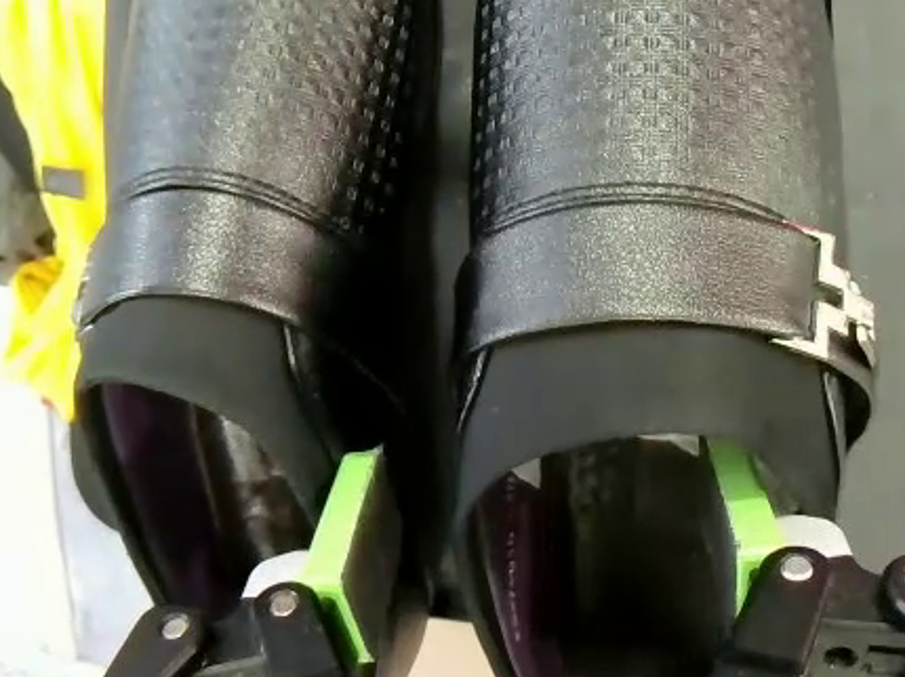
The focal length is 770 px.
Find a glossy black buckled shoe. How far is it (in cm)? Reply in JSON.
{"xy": [661, 402], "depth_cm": 11.4}
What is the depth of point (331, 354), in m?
0.141
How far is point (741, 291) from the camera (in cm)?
12.0
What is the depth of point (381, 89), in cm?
16.3
